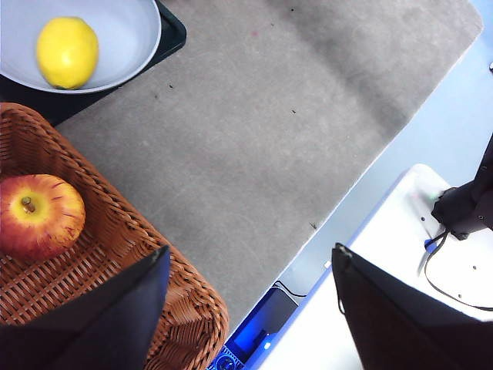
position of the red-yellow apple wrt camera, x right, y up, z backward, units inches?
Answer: (-6.6, -0.9, -10.8)
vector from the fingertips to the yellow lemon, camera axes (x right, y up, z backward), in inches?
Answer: (-7.4, 6.4, -8.9)
